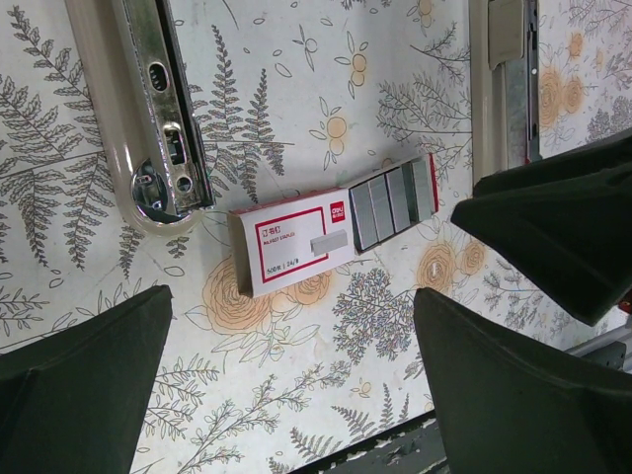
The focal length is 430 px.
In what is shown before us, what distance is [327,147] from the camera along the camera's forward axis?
0.222 metres

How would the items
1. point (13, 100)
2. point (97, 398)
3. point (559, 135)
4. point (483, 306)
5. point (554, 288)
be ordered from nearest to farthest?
point (97, 398)
point (13, 100)
point (554, 288)
point (483, 306)
point (559, 135)

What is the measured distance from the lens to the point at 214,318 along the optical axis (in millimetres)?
199

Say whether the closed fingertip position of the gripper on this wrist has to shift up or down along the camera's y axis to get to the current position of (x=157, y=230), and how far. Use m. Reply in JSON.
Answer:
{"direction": "up", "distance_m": 0.023}

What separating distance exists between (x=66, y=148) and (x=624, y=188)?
0.205m

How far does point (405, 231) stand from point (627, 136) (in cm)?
12.0

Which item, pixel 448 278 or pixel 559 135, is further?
pixel 559 135

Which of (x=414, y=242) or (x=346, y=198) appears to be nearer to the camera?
(x=346, y=198)

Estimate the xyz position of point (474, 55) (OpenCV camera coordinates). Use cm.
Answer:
(10.1, -11.6, 27.4)

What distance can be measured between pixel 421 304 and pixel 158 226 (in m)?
0.110

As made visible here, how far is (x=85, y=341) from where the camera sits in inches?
3.56

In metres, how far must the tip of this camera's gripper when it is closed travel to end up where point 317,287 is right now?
0.085

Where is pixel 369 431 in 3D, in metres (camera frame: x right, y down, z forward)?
(0.035, 0.128, 0.278)

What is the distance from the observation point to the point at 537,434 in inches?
2.97

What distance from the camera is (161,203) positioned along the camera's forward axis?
16.1cm

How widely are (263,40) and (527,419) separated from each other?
0.583 feet

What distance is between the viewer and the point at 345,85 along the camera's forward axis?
0.729 ft

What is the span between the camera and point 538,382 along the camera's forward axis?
75 millimetres

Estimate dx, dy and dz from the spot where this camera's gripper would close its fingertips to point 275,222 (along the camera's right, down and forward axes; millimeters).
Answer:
(-10, -27, 40)

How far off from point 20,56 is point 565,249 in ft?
0.743

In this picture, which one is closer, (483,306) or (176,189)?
(176,189)

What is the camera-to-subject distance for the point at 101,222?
0.536 ft

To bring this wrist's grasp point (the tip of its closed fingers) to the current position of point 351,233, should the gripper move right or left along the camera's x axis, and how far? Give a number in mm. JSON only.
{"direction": "right", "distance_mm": 26}

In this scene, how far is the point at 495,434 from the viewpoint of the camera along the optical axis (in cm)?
9.1

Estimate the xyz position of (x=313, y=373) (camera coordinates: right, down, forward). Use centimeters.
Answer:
(-0.2, 7.8, 24.2)

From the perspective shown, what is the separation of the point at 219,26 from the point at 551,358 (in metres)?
0.171

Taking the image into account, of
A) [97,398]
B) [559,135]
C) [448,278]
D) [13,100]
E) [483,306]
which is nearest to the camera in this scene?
[97,398]
